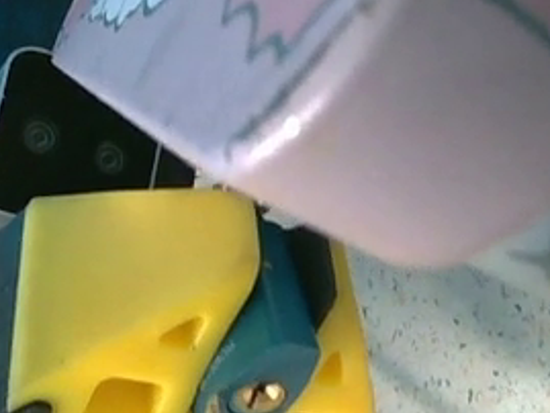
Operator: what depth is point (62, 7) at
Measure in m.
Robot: 0.692
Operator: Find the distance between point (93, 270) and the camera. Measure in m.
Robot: 0.111
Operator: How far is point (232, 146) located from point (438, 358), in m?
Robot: 0.220
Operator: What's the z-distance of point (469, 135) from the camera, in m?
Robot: 0.041
